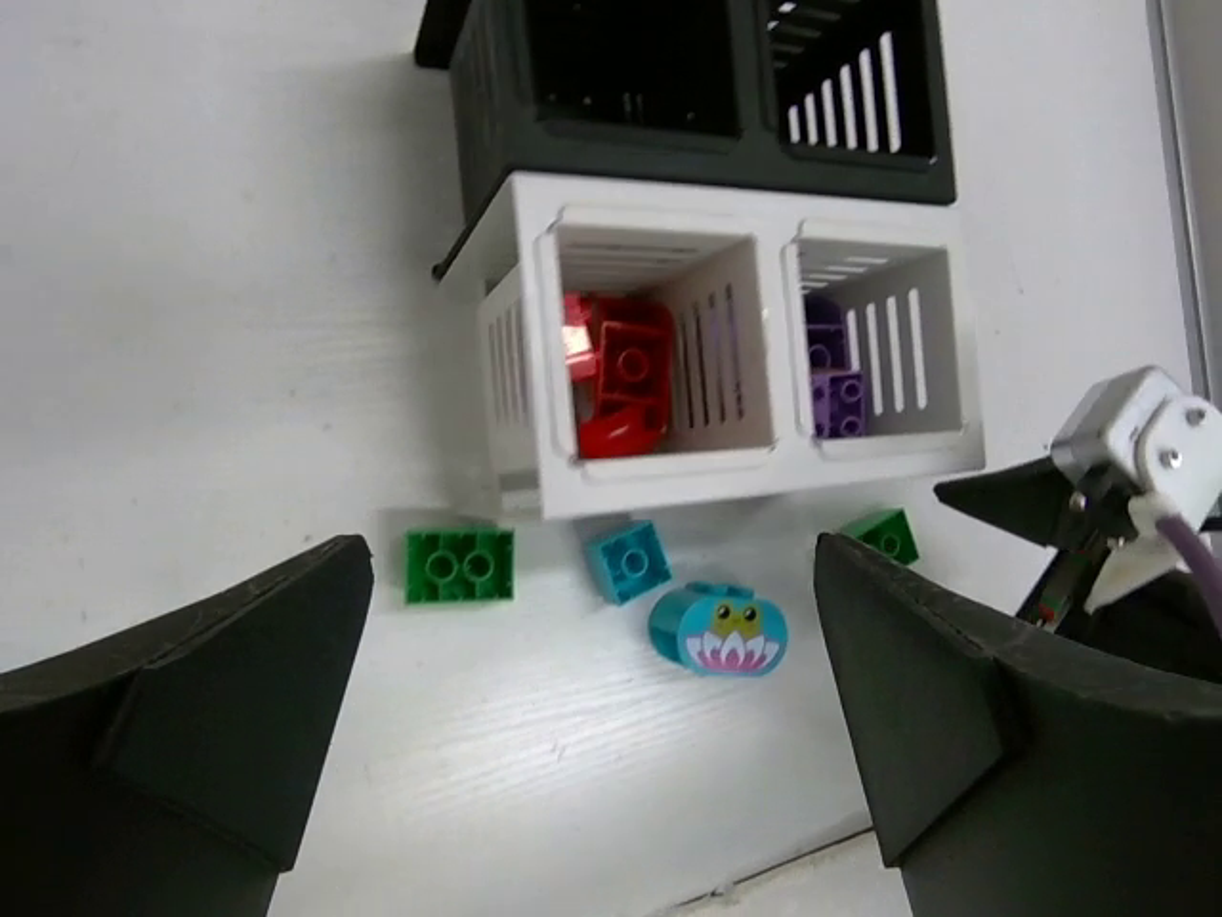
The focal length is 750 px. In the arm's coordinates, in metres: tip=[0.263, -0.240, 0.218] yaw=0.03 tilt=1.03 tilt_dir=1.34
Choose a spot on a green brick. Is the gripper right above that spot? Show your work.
Green brick: at (455, 564)
Going straight down, the gripper lands at: (432, 542)
Gap right in the image ≈ 0.010 m
Gap up in the image ≈ -0.009 m
Image right, in the arm's axes = (cos(yaw), sin(yaw)) = (cos(0.03), sin(0.03)) = (1.000, 0.030)
Image up, in the arm's axes = (-sin(yaw), cos(yaw)) = (-0.030, 1.000)
Move = gap right × image right + gap up × image up = 0.010 × (1.000, 0.030) + (-0.009) × (-0.030, 1.000) = (0.010, -0.009) m
Target = tip + move = (0.263, -0.240) + (0.010, -0.009) = (0.273, -0.249) m
Distance to move = √(0.010² + (-0.009)²) = 0.013 m
Lined up (within 0.02 m)? 0.013 < 0.02, so yes
